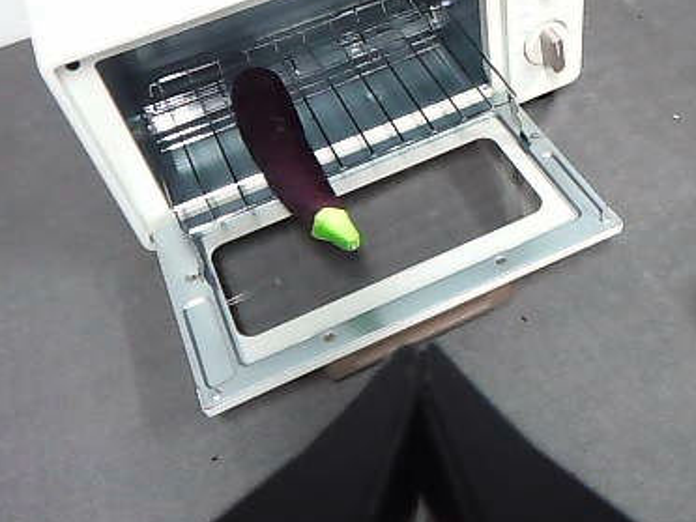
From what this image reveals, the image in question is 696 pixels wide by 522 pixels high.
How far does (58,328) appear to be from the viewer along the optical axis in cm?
63.8

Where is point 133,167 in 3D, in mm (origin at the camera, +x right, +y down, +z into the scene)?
(-139, -62, 565)

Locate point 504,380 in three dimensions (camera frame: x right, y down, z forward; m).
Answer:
(0.100, 0.077, 0.546)

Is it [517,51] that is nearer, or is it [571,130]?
[517,51]

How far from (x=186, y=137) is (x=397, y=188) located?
169 mm

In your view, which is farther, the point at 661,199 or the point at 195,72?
the point at 195,72

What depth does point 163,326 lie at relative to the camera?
622 millimetres

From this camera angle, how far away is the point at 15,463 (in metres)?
0.578

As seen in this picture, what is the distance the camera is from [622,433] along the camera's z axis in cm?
50.9

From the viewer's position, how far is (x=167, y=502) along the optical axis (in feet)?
1.777

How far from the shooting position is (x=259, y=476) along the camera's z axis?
1.774 ft

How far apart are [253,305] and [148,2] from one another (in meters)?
0.221

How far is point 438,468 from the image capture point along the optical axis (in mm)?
100

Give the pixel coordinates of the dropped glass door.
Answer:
(405,234)

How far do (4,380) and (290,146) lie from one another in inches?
10.29

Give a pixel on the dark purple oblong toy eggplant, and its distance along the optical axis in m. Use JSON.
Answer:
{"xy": [283, 148], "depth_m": 0.550}

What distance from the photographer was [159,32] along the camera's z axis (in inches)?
19.75

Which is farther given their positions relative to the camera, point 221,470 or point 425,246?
point 425,246

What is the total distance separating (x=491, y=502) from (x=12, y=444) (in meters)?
0.561
